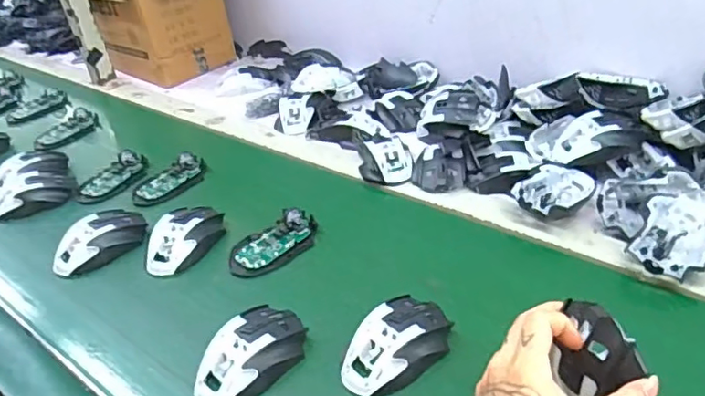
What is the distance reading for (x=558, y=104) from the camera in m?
0.776

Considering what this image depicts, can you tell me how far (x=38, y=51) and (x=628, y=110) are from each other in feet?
4.560

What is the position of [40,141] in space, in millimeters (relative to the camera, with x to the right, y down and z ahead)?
(-545, -99, 1042)

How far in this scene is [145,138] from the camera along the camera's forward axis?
1.021 meters

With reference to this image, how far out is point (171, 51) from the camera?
45.94 inches

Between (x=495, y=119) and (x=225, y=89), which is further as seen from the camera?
(x=225, y=89)

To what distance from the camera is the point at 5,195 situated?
85.5 centimetres

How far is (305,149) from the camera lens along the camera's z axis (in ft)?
2.969

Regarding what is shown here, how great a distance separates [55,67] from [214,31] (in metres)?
0.455

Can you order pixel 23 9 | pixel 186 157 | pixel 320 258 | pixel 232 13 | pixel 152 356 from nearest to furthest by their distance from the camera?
pixel 152 356, pixel 320 258, pixel 186 157, pixel 232 13, pixel 23 9

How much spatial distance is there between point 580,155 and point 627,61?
0.593 feet

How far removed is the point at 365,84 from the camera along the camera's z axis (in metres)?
1.022

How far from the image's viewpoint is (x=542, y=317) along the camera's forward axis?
40.0 centimetres

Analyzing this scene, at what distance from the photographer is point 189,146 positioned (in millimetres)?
971

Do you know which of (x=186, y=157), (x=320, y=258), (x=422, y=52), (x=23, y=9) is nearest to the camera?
(x=320, y=258)

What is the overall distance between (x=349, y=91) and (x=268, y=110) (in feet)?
0.477

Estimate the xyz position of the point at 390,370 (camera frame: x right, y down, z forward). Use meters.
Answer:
(0.034, 0.153, 0.523)

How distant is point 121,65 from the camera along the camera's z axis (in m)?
1.234

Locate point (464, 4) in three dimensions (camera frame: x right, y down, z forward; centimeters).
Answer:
(17.2, -29.8, 88.1)

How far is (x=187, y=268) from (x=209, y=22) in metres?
0.670

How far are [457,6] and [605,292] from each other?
51.4 centimetres

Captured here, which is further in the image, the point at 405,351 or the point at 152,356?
the point at 152,356

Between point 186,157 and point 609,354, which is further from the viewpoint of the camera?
point 186,157
